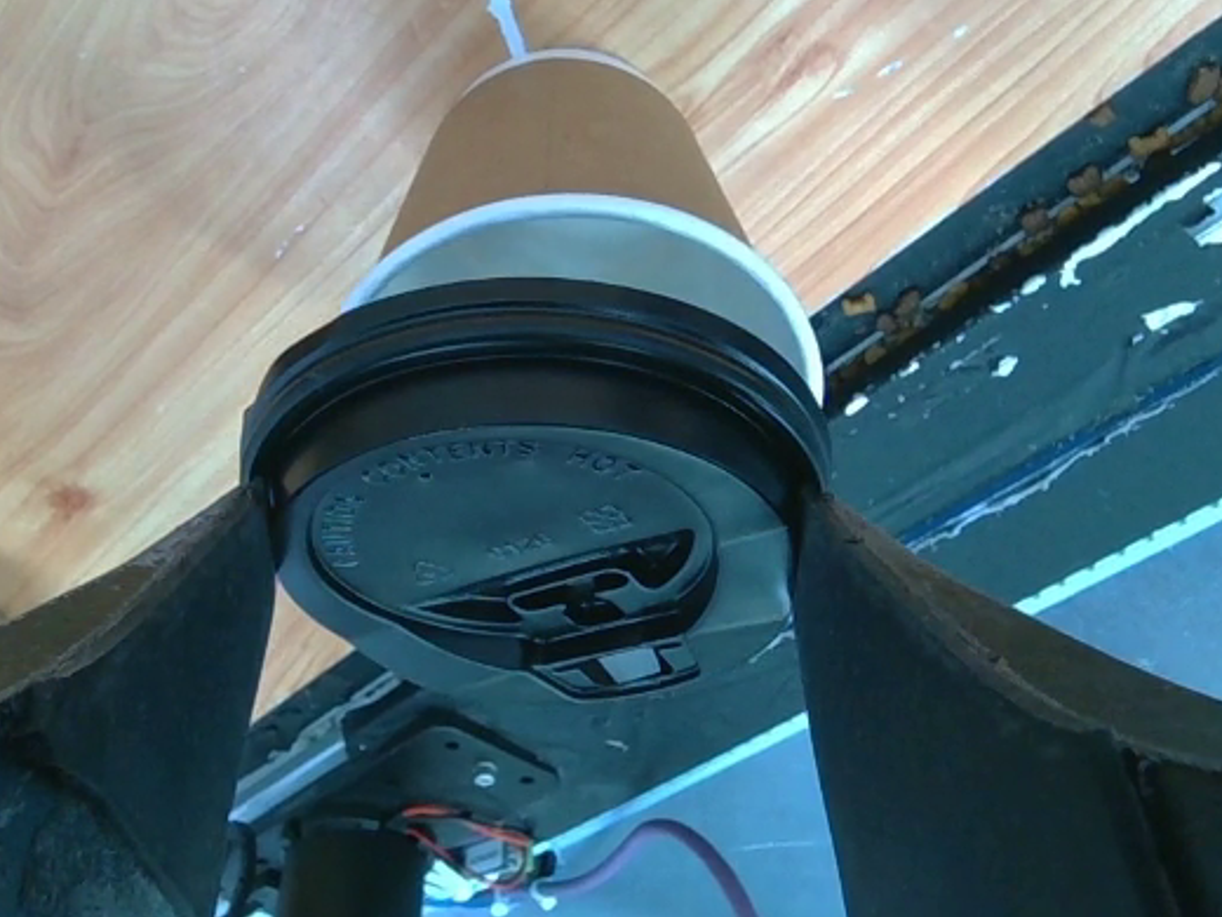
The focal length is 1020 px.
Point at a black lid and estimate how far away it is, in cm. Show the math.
Pixel: (539, 445)
Edges: (244, 467), (797, 504)
Apparent size = sqrt((797 - 244)^2 + (504 - 467)^2) = 554 px
Actual size: about 7.5 cm
Depth = focal length * actual size / apparent size = 1020 * 7.5 / 554 = 13.8 cm
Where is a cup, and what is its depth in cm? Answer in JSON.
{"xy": [567, 189], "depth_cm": 15.4}
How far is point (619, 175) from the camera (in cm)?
16.1
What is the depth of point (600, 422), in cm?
12.4
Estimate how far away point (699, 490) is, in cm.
13.2
